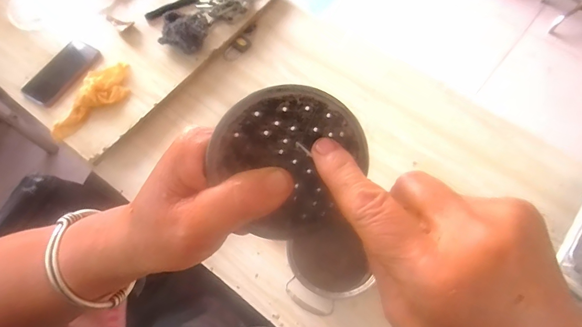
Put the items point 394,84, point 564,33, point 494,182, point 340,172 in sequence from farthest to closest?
1. point 564,33
2. point 394,84
3. point 494,182
4. point 340,172

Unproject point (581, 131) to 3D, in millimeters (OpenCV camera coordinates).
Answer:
(1365, -152, 1731)

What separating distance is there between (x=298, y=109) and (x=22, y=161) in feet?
5.813

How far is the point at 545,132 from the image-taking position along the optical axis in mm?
1761

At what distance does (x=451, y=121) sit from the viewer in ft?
2.504

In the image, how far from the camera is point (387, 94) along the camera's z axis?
2.684 ft

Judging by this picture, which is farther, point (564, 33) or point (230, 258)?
point (564, 33)

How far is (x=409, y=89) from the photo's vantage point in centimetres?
81.1

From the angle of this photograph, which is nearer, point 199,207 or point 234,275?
point 199,207

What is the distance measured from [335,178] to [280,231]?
4.9 cm

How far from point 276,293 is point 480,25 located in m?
1.990

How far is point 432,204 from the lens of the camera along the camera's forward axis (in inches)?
6.29

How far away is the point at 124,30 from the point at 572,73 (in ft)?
6.782

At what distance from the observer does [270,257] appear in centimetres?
65.4

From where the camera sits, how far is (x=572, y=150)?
65.97 inches

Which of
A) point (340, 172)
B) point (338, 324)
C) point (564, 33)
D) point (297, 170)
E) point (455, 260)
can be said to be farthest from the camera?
point (564, 33)

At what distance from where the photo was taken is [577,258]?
560mm

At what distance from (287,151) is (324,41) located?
2.429ft

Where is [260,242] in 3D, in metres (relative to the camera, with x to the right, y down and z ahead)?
(-0.054, 0.142, 0.662)

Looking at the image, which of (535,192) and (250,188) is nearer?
(250,188)

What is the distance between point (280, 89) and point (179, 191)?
7.0cm

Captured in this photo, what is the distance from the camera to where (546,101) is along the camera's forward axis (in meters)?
1.813

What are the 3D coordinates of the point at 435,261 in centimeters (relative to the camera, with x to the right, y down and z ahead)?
(5.3, 3.6, 13.4)
